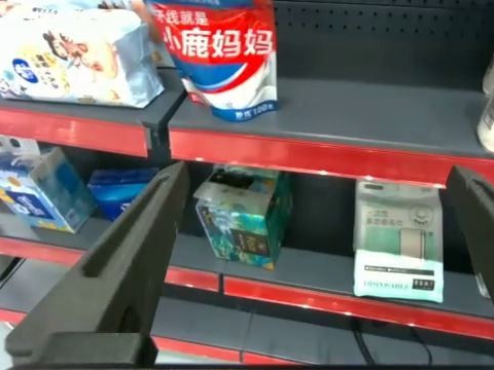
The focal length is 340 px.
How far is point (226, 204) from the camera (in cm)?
59.0
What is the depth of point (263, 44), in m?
0.378
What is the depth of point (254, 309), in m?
0.987
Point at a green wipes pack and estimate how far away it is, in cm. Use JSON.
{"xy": [399, 257], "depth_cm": 66.6}
